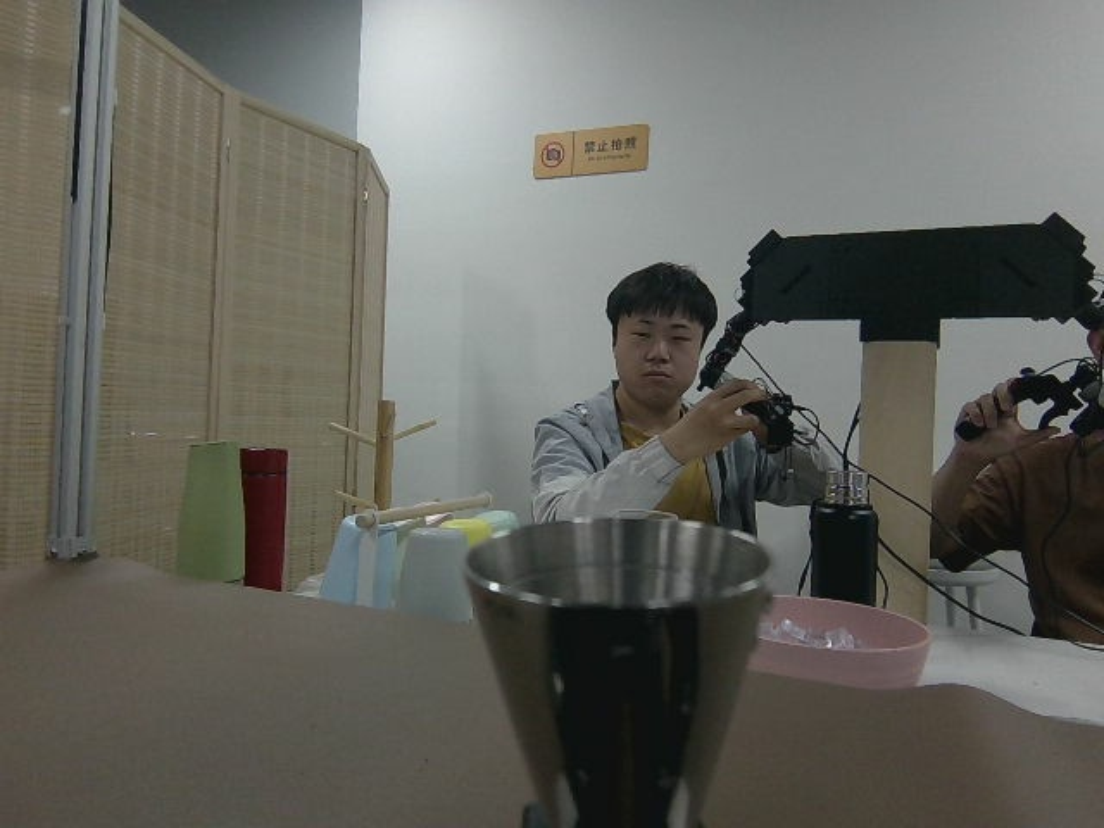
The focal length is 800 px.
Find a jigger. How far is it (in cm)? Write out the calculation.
Pixel: (618, 625)
Edges: (497, 673), (742, 673)
Apparent size = 742 − 497 = 245 px
Actual size ≈ 4.7 cm
Depth = focal length × actual size / apparent size = 800 × 4.7 / 245 = 15.3 cm
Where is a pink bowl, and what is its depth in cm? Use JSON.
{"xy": [887, 659], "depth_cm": 64.9}
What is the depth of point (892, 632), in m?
0.760
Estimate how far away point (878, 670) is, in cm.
64.9
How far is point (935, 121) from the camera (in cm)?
227.5
